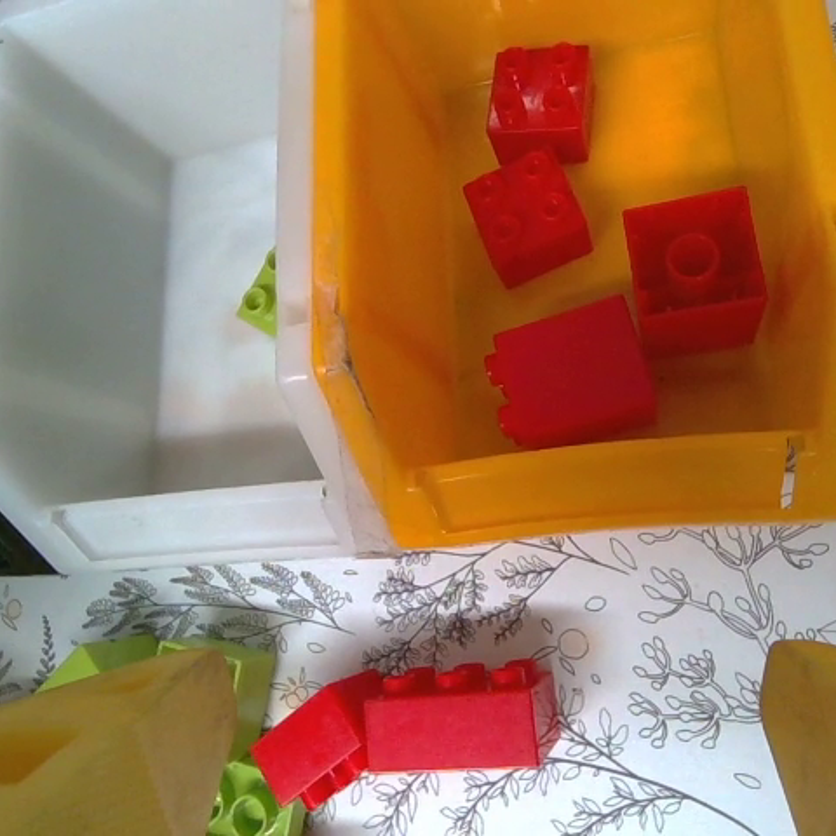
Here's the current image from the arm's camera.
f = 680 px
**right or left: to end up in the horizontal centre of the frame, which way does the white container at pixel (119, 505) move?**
right

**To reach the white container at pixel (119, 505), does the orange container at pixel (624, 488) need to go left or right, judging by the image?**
left

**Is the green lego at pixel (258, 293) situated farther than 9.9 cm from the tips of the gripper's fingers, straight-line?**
yes

